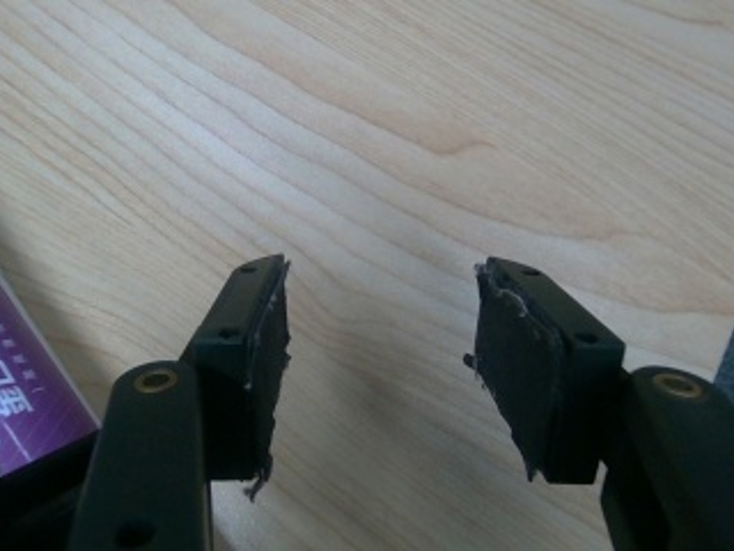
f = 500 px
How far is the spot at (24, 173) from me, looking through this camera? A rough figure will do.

approximately 14 centimetres

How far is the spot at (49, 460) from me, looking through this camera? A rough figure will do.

approximately 6 centimetres

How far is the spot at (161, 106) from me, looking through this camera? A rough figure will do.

approximately 15 centimetres

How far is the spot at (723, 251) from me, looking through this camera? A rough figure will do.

approximately 16 centimetres

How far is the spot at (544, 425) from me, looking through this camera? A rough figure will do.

approximately 8 centimetres

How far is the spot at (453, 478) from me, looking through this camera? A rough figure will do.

approximately 13 centimetres

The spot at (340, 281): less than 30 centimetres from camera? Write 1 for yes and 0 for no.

1

